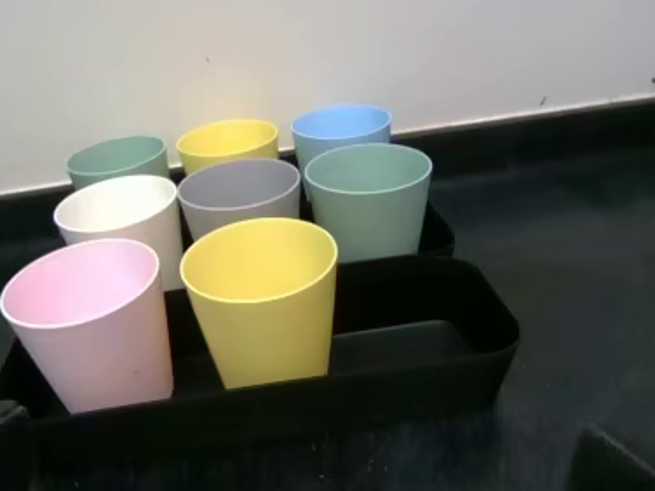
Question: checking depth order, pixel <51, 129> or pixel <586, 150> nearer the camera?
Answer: pixel <51, 129>

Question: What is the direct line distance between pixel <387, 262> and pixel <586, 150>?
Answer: approx. 29.5 cm

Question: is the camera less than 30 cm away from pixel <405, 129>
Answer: nope

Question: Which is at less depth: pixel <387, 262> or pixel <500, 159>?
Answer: pixel <387, 262>

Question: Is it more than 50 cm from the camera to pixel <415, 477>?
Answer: nope

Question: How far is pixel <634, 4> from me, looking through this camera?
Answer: approx. 49.2 cm

